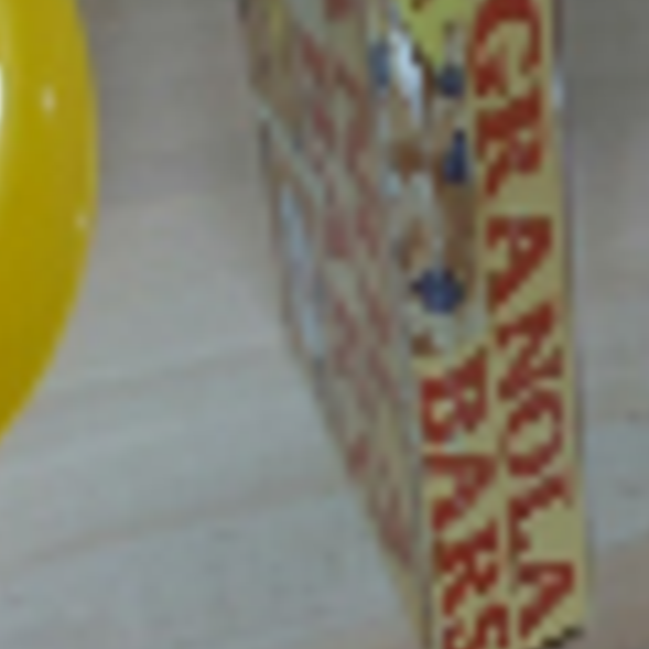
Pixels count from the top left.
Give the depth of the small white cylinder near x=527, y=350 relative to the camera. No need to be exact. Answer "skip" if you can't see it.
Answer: skip
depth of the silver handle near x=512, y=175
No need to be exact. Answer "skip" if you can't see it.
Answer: skip
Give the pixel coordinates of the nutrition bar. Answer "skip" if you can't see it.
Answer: x=416, y=221
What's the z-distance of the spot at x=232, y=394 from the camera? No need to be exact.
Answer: Looking through the camera, the spot at x=232, y=394 is about 38 centimetres away.
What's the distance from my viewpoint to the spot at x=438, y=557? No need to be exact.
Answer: Measured from the camera, the spot at x=438, y=557 is 26 centimetres away.
